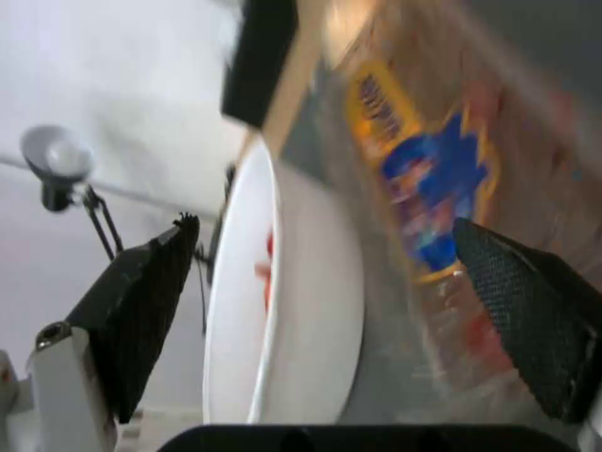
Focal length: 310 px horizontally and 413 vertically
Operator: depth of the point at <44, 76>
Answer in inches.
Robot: 26.8 in
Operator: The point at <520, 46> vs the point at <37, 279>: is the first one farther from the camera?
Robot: no
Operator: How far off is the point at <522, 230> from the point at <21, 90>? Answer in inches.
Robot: 37.7 in
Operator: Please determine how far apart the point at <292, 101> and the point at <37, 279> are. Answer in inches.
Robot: 30.0 in
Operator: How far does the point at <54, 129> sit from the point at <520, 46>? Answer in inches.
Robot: 33.4 in
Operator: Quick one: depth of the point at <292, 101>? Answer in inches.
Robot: 20.8 in
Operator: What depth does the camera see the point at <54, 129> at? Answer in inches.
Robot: 26.5 in
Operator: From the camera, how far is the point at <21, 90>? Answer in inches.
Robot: 27.2 in
